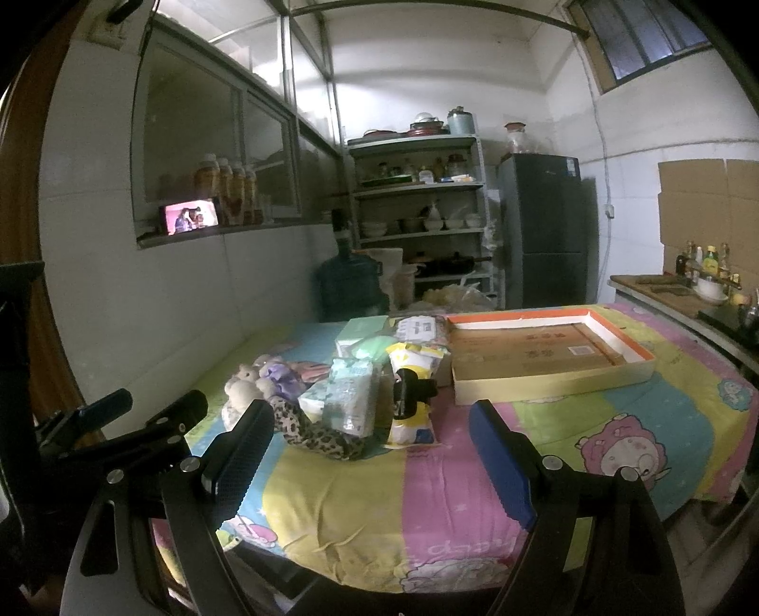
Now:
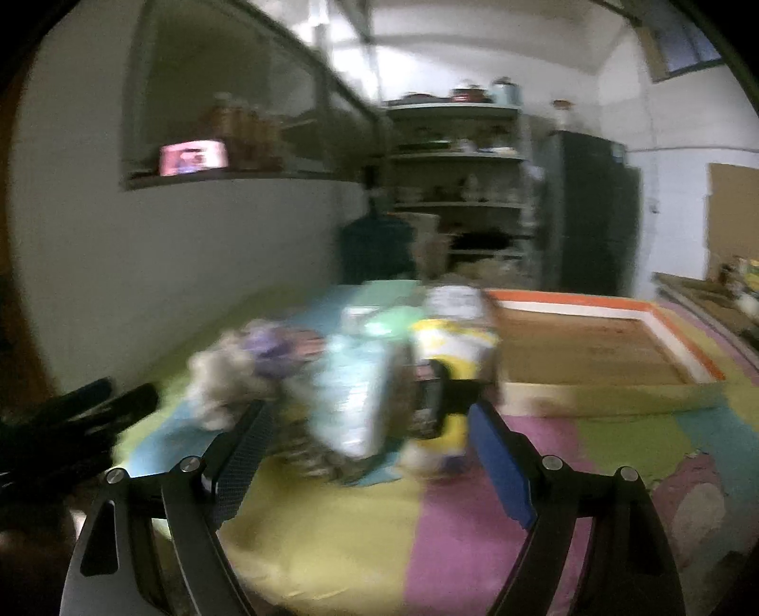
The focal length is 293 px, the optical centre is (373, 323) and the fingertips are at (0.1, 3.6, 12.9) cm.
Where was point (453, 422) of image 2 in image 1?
[418, 407]
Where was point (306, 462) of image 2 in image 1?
[324, 445]
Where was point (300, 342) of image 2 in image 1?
[303, 370]
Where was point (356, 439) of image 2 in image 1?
[355, 425]
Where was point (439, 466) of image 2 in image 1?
[413, 437]
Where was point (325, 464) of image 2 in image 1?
[336, 445]
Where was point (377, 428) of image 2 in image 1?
[369, 417]
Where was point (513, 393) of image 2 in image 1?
[465, 387]
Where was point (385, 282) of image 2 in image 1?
[361, 319]
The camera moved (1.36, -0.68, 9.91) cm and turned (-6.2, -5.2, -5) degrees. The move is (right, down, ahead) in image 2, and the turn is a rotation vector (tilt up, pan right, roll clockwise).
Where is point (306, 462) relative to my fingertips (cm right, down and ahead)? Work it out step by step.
In image 1: (324, 445)
Lens distortion: large, but it has little effect on this depth
Corrected for the turn = (324, 445) rotated by (6.2, 5.2, 5) degrees = (344, 405)
Disparity in y = 405 − 462 = -57 px
Pixels from centre = 405 − 323 = 82 px
Depth = (focal length × move down − pixels from centre × move ahead) ÷ disparity = (293 × (-0.68) − 82 × 9.91) ÷ (-57) = (-199.24 − 812.62) ÷ (-57) = -1011.86 ÷ (-57) = 17.8 cm
Right of the camera ≈ -4.5 cm
Down from the camera ≈ 9.4 cm
From the fingertips = (right, down, depth) − fingertips = (-4.5, 9.4, 17.8) − (0.1, 3.6, 12.9) = (-4.6, 5.8, 4.9) cm
If I closed now, would that point be between the fingertips? no
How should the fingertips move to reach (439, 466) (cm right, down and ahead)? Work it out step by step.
In image 1: (413, 437)
Lens distortion: too large to triangulate
Depth ≈ 16.1 cm
Right of the camera ≈ 4.0 cm
Down from the camera ≈ 8.8 cm
From the fingertips = (right, down, depth) − fingertips = (4.0, 8.8, 16.1) − (0.1, 3.6, 12.9) = (3.9, 5.2, 3.2) cm
If I closed now, would that point be between the fingertips? no
